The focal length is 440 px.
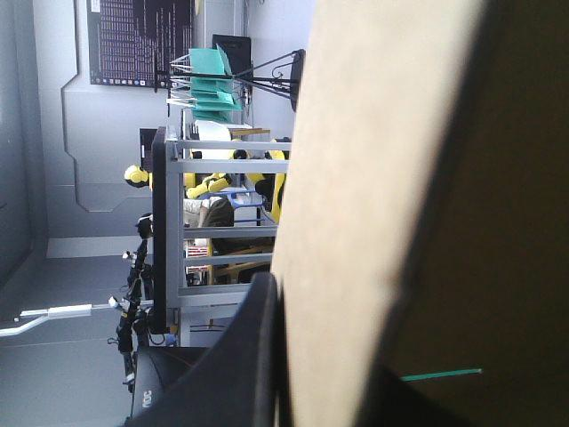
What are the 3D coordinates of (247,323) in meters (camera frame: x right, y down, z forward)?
(-0.007, 0.027, 0.090)

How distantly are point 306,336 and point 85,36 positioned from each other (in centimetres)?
608.9

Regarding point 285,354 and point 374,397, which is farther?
point 285,354

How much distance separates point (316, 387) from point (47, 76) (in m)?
6.20

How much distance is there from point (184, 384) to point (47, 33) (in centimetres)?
622.3

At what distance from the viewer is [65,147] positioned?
556.8cm

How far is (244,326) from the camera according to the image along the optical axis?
0.290 feet

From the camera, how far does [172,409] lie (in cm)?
6.2

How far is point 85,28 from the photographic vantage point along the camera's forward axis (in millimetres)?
5351

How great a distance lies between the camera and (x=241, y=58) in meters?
5.42

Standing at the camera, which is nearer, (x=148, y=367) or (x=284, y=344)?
(x=284, y=344)

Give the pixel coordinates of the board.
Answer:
(382, 178)

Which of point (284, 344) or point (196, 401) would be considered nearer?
point (196, 401)

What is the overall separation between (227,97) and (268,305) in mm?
3665

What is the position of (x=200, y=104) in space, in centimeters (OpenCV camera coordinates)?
(-66.4, -71.9, 363.9)

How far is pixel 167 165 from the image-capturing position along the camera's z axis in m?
1.80

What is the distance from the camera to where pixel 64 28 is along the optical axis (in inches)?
209.45

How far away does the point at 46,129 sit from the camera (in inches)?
216.73
